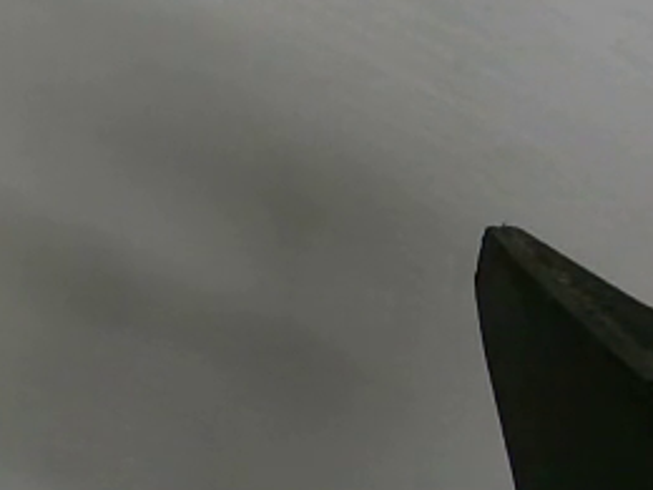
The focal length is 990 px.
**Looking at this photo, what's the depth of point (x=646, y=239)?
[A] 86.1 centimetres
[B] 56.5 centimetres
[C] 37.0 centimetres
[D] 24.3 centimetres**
D

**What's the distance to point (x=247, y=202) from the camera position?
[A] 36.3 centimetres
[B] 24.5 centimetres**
B

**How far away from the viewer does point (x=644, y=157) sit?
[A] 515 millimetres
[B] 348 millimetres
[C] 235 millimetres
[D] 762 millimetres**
C

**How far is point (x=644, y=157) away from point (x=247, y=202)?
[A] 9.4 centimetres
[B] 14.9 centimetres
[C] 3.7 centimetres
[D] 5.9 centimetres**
A

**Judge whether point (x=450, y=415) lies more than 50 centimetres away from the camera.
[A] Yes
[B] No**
B

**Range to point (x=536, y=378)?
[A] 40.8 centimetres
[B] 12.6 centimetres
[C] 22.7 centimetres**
B

